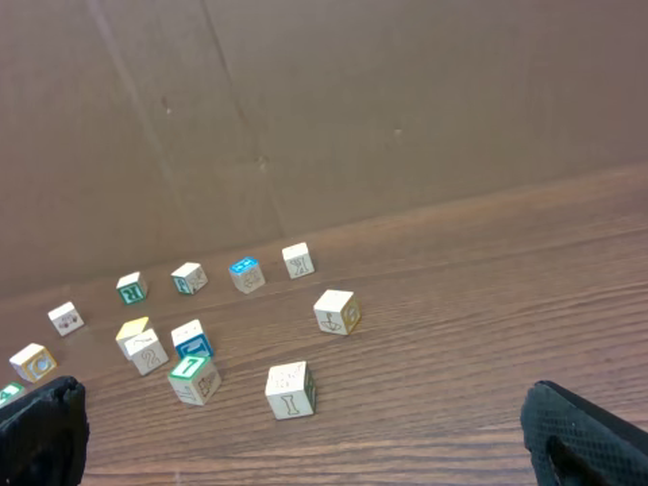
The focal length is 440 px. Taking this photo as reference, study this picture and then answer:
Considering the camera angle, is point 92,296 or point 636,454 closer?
point 636,454

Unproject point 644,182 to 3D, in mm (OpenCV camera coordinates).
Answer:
(371, -70, 511)

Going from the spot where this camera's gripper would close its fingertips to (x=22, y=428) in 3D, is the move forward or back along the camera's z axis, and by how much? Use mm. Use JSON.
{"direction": "back", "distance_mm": 23}

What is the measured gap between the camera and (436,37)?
52.5cm

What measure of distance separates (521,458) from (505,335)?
0.111 m

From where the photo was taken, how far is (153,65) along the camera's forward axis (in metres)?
0.570

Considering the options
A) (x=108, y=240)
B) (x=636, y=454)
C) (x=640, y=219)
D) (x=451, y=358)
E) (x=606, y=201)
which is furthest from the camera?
(x=108, y=240)

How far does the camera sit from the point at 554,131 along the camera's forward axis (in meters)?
0.563

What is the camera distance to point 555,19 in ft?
1.656

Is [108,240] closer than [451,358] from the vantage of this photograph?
No

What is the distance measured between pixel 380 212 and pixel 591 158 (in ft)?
0.930

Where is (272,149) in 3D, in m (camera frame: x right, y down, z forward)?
(-0.073, -0.131, 0.609)

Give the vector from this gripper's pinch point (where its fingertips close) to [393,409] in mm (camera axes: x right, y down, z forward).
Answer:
(53, 88, 227)

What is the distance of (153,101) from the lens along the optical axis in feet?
1.943

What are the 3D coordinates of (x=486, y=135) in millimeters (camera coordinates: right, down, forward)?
(211, -140, 573)

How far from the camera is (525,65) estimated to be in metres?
0.529

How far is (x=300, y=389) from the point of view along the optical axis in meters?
0.323

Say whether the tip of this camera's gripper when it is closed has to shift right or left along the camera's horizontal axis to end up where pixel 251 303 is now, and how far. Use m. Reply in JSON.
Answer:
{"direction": "left", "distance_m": 0.083}

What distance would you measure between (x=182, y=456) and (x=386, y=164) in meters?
0.429

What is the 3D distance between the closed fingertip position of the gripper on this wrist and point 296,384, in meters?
0.244

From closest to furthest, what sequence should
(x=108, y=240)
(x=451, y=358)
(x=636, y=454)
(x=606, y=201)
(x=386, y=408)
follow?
(x=636, y=454) → (x=386, y=408) → (x=451, y=358) → (x=606, y=201) → (x=108, y=240)

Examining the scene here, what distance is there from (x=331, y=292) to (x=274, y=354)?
0.080 m

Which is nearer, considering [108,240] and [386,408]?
[386,408]

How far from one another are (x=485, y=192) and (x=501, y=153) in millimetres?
57

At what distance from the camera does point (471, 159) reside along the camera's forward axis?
0.590 meters

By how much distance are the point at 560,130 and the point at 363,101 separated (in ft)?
0.832

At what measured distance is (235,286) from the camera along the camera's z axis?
1.842 ft
